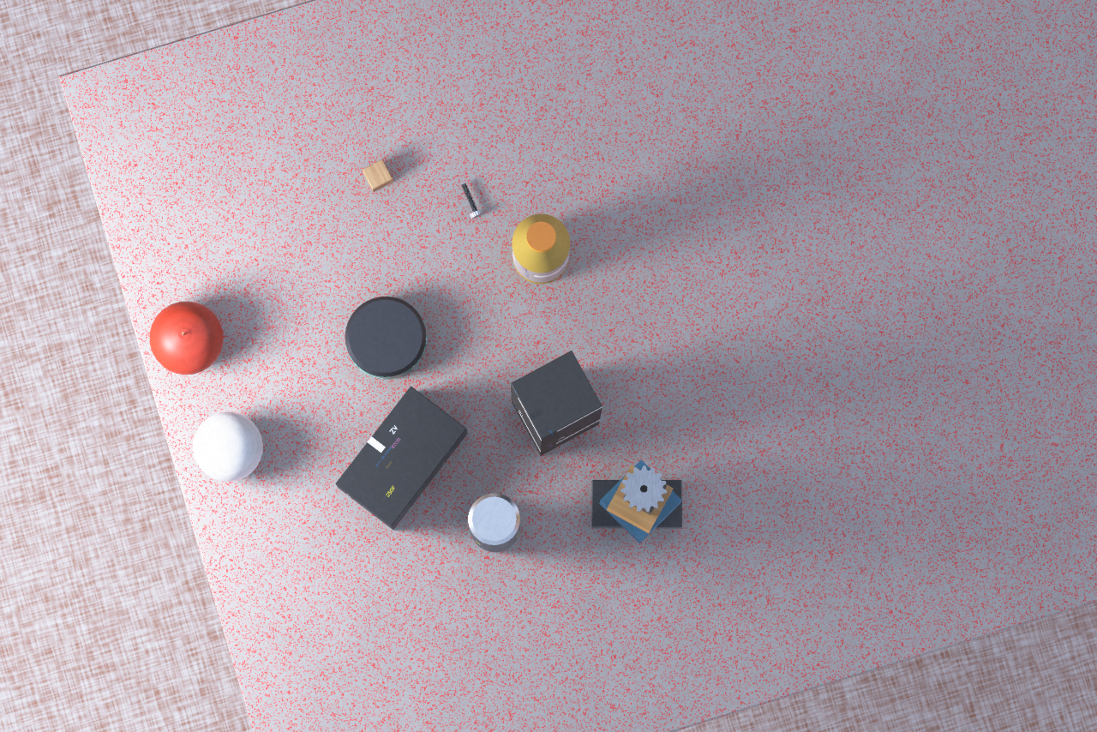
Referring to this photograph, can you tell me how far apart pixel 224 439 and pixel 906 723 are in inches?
43.54

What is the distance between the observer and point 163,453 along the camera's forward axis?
4.976 m

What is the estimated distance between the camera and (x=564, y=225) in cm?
422.2

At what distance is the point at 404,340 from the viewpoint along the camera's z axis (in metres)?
4.284

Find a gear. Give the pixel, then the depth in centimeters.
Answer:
[647,482], 412.5 centimeters

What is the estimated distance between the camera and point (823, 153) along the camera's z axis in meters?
4.341

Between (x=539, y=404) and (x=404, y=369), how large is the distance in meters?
0.228

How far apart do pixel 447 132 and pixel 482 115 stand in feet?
0.136

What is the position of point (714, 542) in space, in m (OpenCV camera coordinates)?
(0.174, 0.185, 4.298)

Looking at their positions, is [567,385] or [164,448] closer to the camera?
[567,385]

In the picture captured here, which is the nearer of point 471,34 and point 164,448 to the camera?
point 471,34

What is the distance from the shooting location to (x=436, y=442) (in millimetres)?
4246

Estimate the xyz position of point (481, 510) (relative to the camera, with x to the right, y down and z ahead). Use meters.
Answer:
(-0.069, 0.147, 4.167)

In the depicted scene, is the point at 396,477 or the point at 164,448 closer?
the point at 396,477

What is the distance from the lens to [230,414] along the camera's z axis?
167.63 inches

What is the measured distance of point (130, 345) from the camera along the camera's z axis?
16.370 ft

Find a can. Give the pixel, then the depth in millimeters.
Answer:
(494, 522), 4165 millimeters

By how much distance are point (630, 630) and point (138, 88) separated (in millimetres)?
776

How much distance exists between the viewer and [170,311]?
4.261 meters
